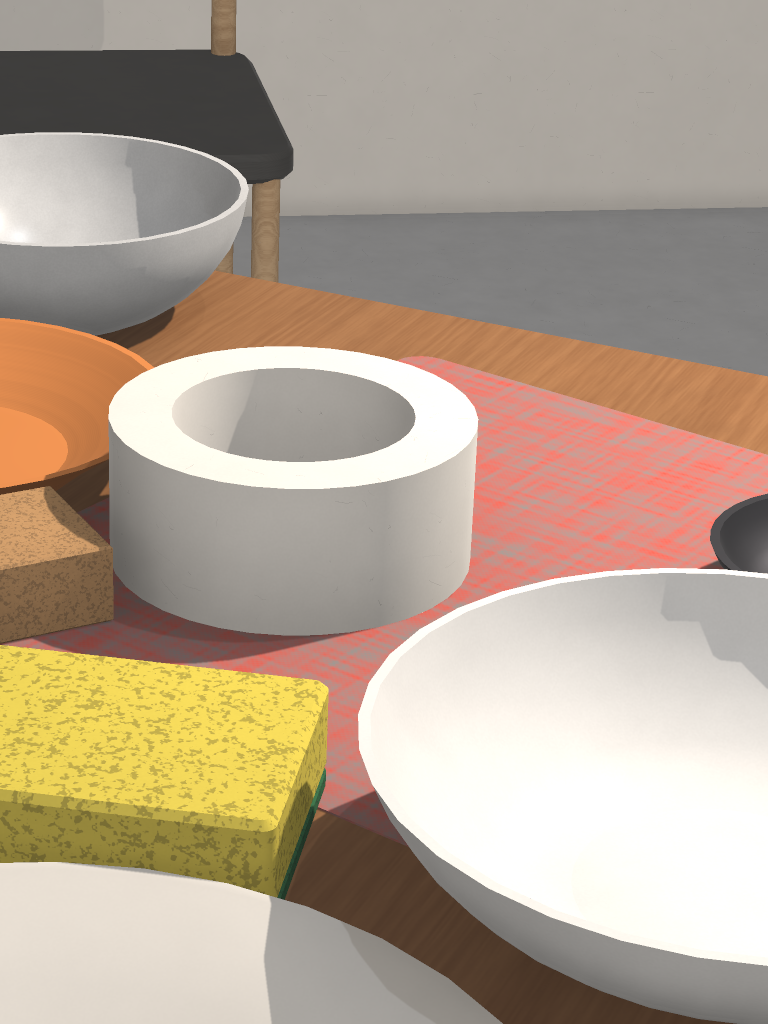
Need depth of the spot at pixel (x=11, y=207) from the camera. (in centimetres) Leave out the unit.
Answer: 102.8
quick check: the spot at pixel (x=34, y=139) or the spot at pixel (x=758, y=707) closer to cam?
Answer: spot at pixel (x=758, y=707)
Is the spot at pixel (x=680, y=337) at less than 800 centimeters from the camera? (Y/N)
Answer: Y.
